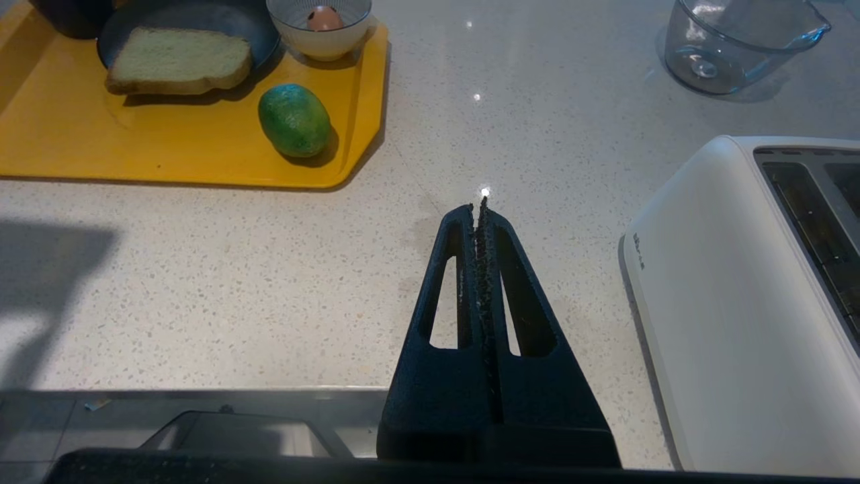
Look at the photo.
How much jaw opening does the lime require (inches)? Digits only.
2.3
How much distance separates the camera from the white toaster (inches)? Digits only.
10.0
what is distance of the lime to the camera
(Unit: inches) Digits only.
15.5
What's the distance to the bread from the camera position (inches)? Digits only.
17.9
